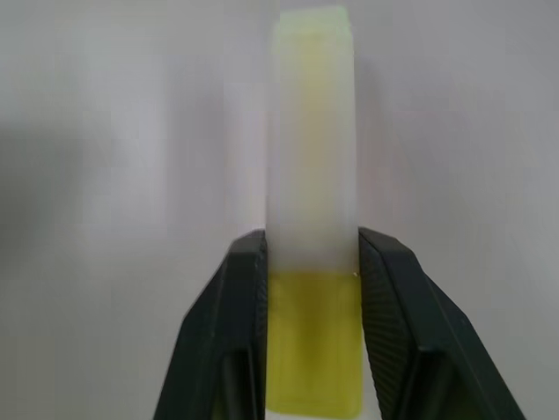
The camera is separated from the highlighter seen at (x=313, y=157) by 88 mm.
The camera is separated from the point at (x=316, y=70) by 93 mm.
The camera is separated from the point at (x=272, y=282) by 86 mm.
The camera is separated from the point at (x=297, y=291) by 85 mm.
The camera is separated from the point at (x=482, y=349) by 60 mm.
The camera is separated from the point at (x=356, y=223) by 88 mm.
